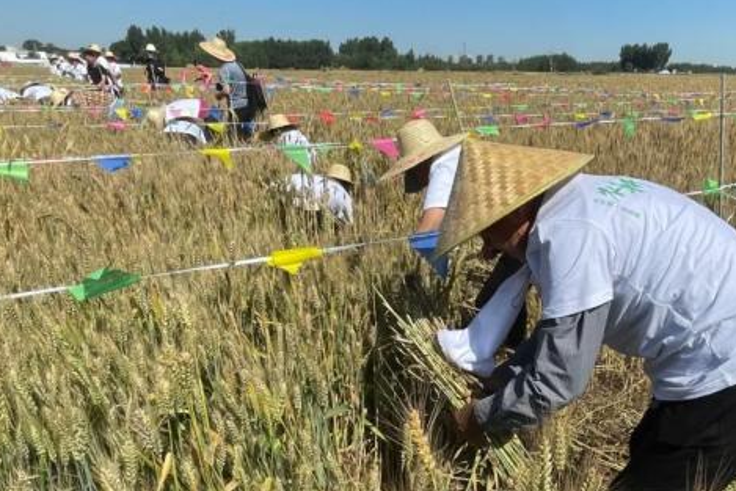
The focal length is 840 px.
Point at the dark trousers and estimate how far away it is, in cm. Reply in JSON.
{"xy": [699, 452], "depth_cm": 186.4}
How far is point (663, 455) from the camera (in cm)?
192.1
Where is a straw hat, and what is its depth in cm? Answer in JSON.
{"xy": [499, 185], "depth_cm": 169.4}
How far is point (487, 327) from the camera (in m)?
1.911
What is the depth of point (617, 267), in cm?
171.4
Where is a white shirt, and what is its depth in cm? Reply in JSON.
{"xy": [663, 284], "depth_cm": 174.5}
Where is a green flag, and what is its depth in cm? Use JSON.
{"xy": [102, 283], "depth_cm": 231.4}
